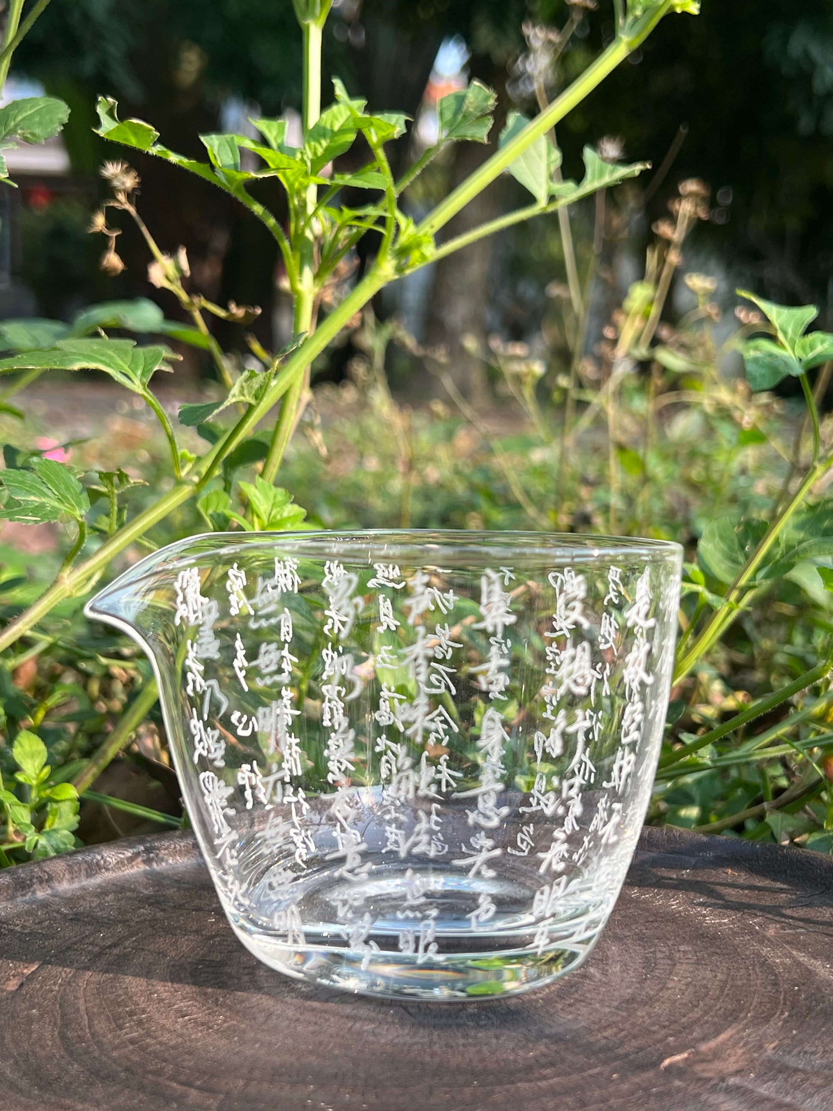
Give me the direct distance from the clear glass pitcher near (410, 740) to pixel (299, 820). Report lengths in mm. 29 mm
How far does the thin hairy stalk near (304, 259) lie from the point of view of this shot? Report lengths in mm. 391 mm
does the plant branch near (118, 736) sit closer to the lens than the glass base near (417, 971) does nope
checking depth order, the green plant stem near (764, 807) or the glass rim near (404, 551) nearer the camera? the glass rim
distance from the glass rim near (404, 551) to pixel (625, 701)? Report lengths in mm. 54 mm
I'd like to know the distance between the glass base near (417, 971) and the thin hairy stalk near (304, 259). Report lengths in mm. 160 mm
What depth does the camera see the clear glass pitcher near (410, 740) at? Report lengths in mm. 328 mm
